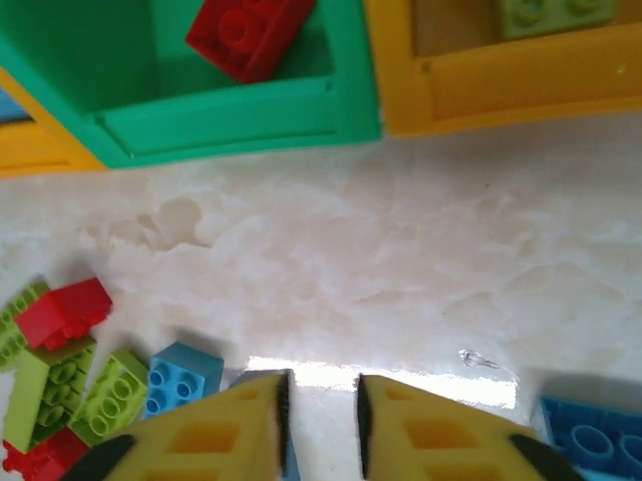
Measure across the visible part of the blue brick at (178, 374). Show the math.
Actual size ≈ 3.6 cm
Opposite edges: (149, 385), (219, 359)
Apparent size = √((219 - 149)² + (385 - 359)²) = 75 px
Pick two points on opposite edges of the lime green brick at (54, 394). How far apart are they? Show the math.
Actual size ≈ 4.0 cm
Opposite edges: (14, 383), (80, 401)
Apparent size = √((80 - 14)² + (401 - 383)²) = 68 px
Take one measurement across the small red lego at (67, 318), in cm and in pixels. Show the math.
Actual size ≈ 2.7 cm
Opposite edges: (53, 291), (77, 337)
Apparent size = √((77 - 53)² + (337 - 291)²) = 52 px
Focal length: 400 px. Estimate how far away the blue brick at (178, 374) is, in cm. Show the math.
Distance from the camera = focal length · actual size / apparent size = 400 · 3.6 / 75 = 19.2 cm
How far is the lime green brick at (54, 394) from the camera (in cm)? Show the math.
Distance from the camera = focal length · actual size / apparent size = 400 · 4.0 / 68 = 23.5 cm
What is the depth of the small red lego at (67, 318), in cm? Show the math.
Distance from the camera = focal length · actual size / apparent size = 400 · 2.7 / 52 = 20.8 cm
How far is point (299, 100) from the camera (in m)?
0.133
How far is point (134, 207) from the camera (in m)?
0.211
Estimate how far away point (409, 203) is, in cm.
17.1
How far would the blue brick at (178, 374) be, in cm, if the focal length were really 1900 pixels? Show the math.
Distance from the camera = focal length · actual size / apparent size = 1900 · 3.6 / 75 = 91.2 cm
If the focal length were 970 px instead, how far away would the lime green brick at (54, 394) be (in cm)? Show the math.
Distance from the camera = focal length · actual size / apparent size = 970 · 4.0 / 68 = 57.1 cm
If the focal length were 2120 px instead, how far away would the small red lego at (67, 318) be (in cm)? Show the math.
Distance from the camera = focal length · actual size / apparent size = 2120 · 2.7 / 52 = 110.1 cm
